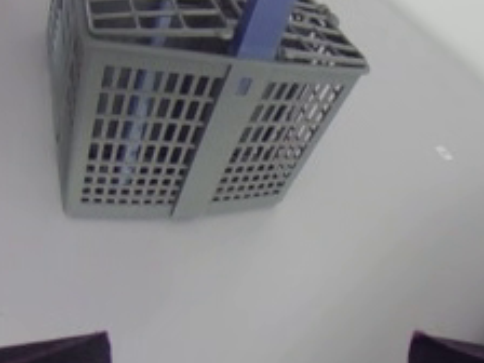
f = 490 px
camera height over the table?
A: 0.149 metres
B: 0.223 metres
B
